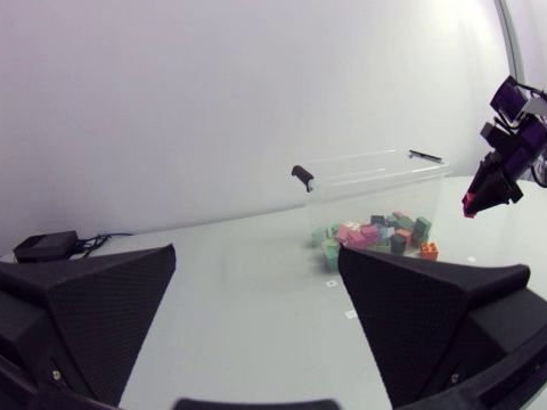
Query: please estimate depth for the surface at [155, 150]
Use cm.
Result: 66.2 centimetres
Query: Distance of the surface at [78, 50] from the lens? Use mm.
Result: 501 millimetres
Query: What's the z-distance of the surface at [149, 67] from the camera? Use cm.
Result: 57.9 centimetres
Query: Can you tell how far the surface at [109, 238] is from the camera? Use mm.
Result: 701 millimetres
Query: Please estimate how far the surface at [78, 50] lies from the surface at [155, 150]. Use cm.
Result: 42.5 centimetres
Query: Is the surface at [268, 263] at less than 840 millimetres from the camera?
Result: yes
